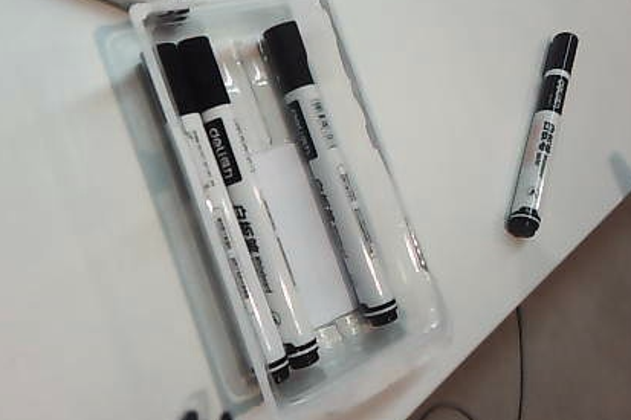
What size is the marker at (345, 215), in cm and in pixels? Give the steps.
Real size ≈ 14.1 cm
Opposite edges: (275, 26), (385, 322)
Size in pixels = sqrt((385 - 275)^2 + (322 - 26)^2) = 316 px
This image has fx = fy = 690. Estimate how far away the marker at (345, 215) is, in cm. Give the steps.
Distance from the camera = focal length * real size / size in pixels = 690 * 14.1 / 316 = 30.8 cm
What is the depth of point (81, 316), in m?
0.252
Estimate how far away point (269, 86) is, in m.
0.316
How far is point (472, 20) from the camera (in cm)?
41.3
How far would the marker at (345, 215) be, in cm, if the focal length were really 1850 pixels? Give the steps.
Distance from the camera = focal length * real size / size in pixels = 1850 * 14.1 / 316 = 82.5 cm
